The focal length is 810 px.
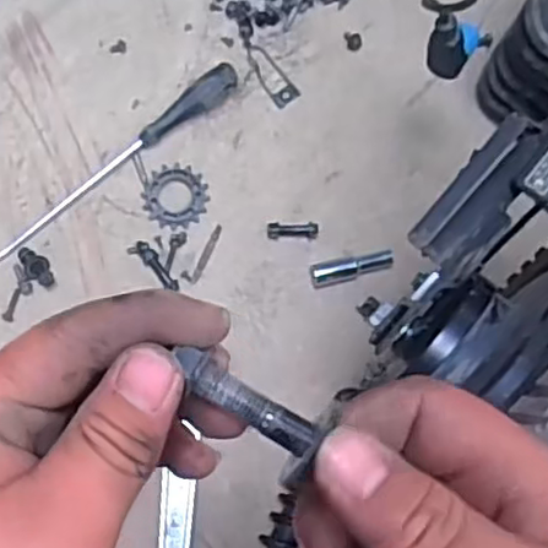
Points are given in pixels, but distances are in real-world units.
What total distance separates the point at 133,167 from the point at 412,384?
624 millimetres

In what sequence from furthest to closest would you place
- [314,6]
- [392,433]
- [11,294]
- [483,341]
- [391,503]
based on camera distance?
[314,6], [11,294], [483,341], [392,433], [391,503]

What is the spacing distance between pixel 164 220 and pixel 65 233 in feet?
0.33

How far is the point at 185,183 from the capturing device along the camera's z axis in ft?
2.69

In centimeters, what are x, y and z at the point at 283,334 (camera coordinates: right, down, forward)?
(0.8, 6.0, 81.0)

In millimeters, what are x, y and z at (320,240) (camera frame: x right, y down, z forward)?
(43, -31, 820)

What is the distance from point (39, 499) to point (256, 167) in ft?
2.17

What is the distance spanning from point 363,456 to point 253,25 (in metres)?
0.72

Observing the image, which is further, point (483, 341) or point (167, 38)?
point (167, 38)

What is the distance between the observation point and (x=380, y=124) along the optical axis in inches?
33.62

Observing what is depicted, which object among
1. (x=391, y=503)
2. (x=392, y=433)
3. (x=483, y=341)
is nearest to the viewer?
(x=391, y=503)

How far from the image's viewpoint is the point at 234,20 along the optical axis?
2.816 feet

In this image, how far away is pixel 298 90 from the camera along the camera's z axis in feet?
2.80

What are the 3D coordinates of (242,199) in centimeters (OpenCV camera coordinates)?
(-3.4, -7.4, 82.5)

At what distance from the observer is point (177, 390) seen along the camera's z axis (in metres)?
0.21

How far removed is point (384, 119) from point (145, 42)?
0.839 feet

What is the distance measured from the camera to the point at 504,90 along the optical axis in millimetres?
815

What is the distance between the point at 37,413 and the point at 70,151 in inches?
25.76

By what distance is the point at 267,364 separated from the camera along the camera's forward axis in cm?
80.7

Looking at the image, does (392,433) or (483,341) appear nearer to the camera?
(392,433)

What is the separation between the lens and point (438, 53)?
69.8cm

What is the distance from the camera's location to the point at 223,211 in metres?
0.82

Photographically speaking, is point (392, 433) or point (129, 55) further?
point (129, 55)
